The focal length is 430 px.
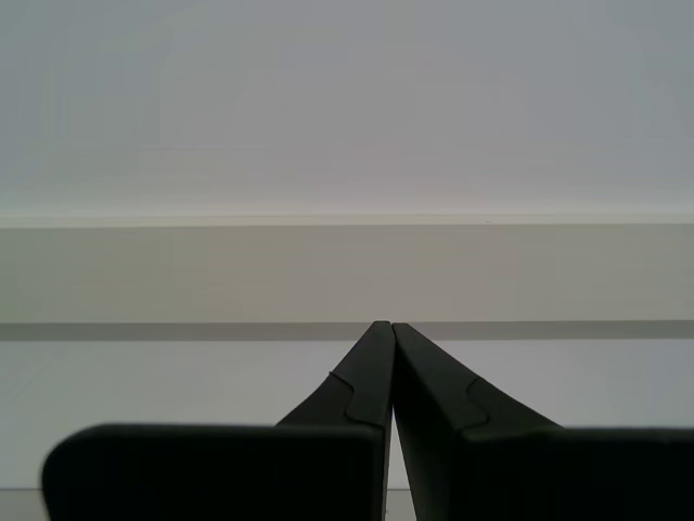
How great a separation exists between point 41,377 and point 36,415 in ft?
0.164

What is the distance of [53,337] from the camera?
1.716 ft

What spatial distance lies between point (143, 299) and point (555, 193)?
19.40 inches

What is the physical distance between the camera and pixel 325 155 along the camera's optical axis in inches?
18.35

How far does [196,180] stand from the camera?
47.7cm

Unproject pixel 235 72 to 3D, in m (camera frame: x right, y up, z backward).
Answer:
(-0.115, 0.193, -0.442)

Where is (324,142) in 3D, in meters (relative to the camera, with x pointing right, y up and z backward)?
(-0.024, 0.125, -0.462)

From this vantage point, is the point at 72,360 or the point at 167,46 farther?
the point at 72,360

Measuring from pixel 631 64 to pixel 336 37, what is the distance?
11.96 inches

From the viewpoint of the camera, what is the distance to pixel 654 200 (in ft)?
1.556

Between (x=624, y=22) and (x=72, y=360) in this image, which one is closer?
(x=624, y=22)

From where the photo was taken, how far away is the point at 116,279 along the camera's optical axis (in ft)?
1.648

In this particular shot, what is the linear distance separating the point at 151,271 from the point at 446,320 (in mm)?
353

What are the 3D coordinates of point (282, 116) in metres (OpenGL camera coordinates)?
(-0.068, 0.151, -0.455)

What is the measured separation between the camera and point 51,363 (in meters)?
0.526

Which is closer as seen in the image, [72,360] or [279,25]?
[279,25]

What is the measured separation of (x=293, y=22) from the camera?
0.426 metres

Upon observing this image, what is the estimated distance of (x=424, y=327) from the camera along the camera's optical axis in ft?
1.678

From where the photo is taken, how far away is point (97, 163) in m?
0.472

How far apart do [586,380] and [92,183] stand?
62.2 centimetres

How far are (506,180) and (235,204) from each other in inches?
11.99
